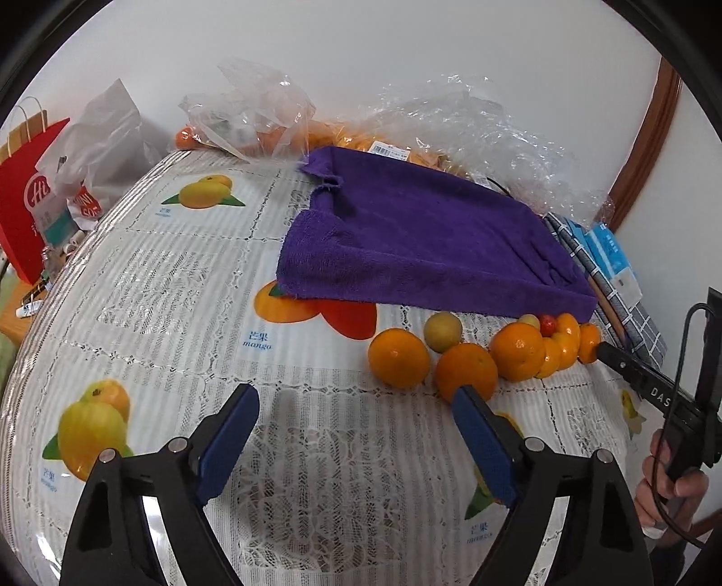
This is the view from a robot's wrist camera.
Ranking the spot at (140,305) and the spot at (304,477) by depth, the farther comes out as the spot at (140,305).
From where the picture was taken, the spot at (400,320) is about 19.4cm away.
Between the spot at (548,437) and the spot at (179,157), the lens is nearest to the spot at (548,437).
